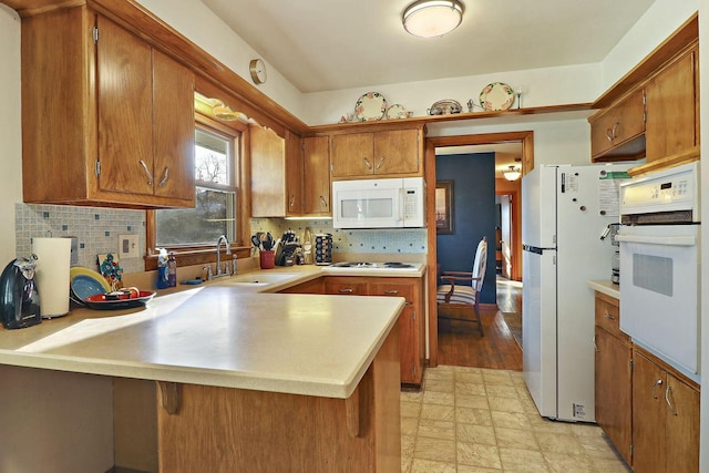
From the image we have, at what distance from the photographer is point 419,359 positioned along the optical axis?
2.90m

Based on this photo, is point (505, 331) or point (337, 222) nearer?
point (337, 222)

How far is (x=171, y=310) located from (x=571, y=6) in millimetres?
2594

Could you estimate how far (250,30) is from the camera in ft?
7.64

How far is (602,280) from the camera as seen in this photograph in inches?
90.0

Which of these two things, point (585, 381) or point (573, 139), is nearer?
point (585, 381)

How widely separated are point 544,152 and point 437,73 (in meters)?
1.11

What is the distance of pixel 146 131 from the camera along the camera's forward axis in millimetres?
1657

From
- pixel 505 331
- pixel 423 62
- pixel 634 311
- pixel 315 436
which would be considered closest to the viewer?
pixel 315 436

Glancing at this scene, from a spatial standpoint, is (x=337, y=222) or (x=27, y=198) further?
(x=337, y=222)

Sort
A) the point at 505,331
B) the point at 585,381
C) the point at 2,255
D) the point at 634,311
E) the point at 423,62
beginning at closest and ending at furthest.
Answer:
the point at 2,255 < the point at 634,311 < the point at 585,381 < the point at 423,62 < the point at 505,331

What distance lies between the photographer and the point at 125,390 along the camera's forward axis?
1.77 metres

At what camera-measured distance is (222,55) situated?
220cm

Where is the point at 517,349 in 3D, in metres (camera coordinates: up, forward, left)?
(-1.17, 3.82, -1.69)

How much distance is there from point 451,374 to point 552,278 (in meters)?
1.30

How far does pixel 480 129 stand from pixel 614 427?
2360mm

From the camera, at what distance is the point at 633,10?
2129mm

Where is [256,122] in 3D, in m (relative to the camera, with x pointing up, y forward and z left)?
(0.84, 2.71, 0.72)

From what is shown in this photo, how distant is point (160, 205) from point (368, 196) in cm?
176

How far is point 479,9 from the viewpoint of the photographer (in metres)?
2.10

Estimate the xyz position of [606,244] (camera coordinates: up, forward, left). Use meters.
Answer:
(-0.05, 2.27, -1.54)

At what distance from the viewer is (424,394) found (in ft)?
9.18

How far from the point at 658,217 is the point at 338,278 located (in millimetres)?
2054
